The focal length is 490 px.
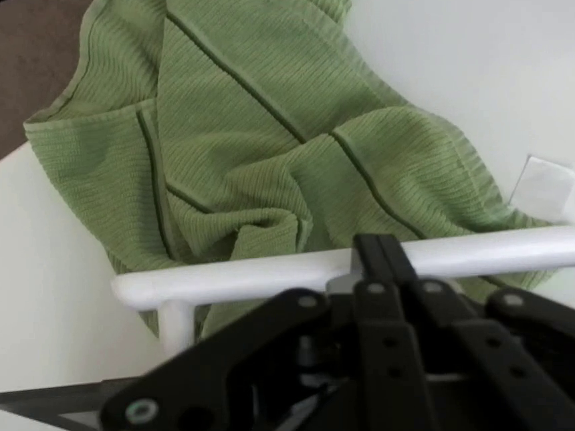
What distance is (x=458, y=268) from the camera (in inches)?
6.93

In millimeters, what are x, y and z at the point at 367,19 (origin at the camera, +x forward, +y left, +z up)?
(353, -58, 142)

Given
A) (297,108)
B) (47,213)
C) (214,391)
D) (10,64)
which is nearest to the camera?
(214,391)

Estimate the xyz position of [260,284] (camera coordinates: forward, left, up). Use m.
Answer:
(0.179, 0.010, -0.025)

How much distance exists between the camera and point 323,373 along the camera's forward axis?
0.124 metres

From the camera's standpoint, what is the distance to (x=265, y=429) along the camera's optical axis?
108 mm

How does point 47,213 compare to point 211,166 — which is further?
point 47,213

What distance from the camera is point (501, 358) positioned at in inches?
3.63

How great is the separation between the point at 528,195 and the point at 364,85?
0.447 ft

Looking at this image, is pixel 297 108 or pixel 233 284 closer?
pixel 233 284

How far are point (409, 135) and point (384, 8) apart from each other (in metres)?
0.105

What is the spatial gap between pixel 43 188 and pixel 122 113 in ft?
0.281

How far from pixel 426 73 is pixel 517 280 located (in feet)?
0.508

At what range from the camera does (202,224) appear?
309 millimetres

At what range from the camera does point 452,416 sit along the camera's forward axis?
8.6 cm

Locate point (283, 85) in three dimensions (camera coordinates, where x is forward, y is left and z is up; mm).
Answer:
(333, 3, 88)

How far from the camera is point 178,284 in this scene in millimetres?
180

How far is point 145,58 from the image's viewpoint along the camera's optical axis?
13.67 inches

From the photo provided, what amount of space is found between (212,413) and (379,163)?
25.6 cm

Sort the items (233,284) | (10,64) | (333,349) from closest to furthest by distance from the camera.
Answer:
(333,349), (233,284), (10,64)

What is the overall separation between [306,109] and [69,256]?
20.1 centimetres

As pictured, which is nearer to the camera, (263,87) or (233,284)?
(233,284)

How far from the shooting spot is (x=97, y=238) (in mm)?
326
